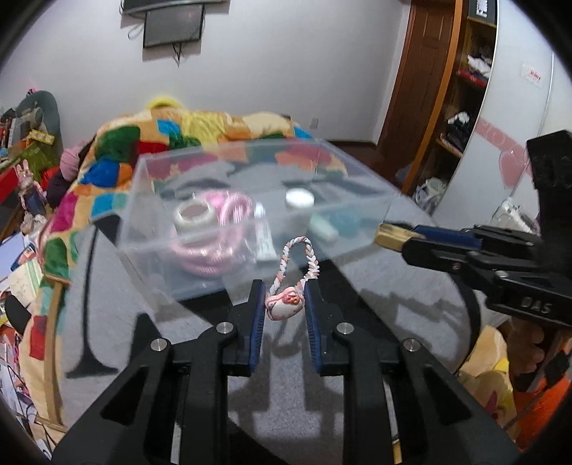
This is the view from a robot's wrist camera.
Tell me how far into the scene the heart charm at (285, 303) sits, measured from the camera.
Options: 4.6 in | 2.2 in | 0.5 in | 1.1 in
4.6 in
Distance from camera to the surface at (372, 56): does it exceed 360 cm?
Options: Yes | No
No
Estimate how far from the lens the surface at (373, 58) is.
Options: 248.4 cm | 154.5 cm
154.5 cm
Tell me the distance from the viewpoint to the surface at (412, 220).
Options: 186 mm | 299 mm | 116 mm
299 mm
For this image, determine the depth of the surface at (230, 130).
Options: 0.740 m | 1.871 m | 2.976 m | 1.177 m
0.740 m
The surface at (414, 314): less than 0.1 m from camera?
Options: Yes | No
No
